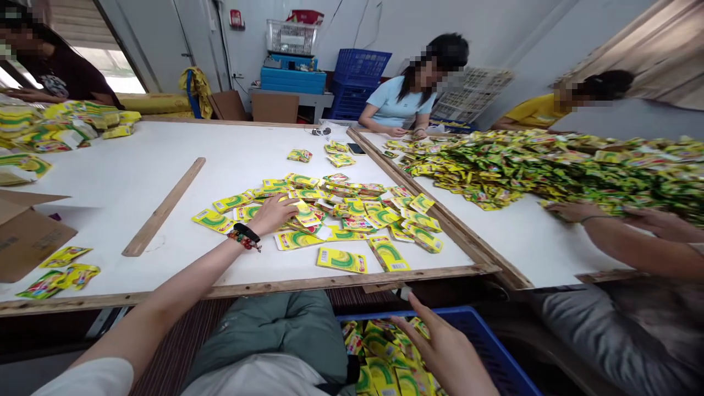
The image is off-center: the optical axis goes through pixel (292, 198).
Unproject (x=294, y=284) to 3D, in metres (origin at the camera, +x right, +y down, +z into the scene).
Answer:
(0.003, 0.227, 0.342)

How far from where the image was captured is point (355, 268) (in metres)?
0.390

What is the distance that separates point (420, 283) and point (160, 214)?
1309 millimetres

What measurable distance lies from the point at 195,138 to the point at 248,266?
0.867 metres

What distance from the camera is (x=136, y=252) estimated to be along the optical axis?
1.255ft

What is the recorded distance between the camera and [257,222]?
14.05 inches

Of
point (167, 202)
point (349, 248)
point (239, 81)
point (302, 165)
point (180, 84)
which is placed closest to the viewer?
point (349, 248)

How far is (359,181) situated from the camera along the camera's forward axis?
70.8 centimetres

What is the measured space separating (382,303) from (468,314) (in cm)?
39.8

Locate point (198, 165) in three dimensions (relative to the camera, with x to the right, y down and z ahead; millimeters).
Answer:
(-368, -168, 664)

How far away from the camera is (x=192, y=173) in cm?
62.7

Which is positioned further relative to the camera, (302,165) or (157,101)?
(157,101)

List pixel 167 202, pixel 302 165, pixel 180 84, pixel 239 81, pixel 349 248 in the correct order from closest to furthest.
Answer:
pixel 349 248, pixel 167 202, pixel 302 165, pixel 180 84, pixel 239 81

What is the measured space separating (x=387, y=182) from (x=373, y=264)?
47.3 centimetres

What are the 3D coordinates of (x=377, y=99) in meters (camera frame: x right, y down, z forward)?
(0.534, -0.826, 1.092)

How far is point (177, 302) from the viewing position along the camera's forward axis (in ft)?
0.829

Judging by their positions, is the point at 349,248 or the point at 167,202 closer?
the point at 349,248

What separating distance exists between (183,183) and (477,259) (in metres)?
0.904

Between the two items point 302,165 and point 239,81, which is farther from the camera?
point 239,81

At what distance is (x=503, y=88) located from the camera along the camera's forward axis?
7.571 feet

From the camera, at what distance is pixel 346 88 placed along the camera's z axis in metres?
2.074

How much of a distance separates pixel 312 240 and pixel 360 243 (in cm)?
13.2

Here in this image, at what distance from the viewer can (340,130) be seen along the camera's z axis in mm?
1091
